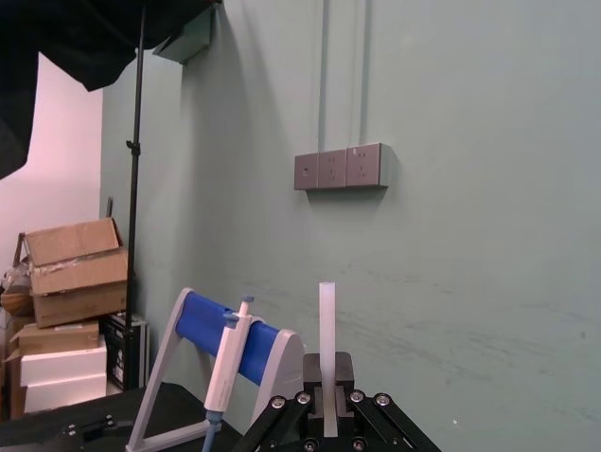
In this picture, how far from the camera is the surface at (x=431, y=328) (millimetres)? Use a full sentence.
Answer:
The distance from the camera to the surface at (x=431, y=328) is 703 millimetres.
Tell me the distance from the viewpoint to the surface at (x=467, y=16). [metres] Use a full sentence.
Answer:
The surface at (x=467, y=16) is at a depth of 0.671 metres.
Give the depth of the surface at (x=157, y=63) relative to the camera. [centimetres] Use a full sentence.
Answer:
The distance between the lens and the surface at (x=157, y=63) is 173.8 centimetres.
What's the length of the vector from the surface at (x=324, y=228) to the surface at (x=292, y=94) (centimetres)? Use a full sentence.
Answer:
The distance of the surface at (x=324, y=228) from the surface at (x=292, y=94) is about 38.8 centimetres.
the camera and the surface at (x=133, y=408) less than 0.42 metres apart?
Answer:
No
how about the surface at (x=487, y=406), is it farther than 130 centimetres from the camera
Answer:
No
